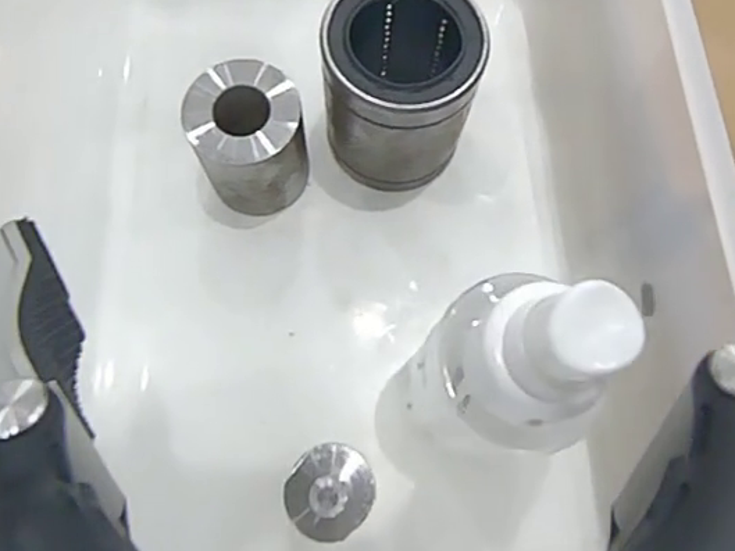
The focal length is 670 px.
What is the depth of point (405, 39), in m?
0.229
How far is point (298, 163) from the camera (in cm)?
23.3
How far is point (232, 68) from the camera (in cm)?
22.0
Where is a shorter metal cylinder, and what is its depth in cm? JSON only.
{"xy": [243, 111], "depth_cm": 22.1}
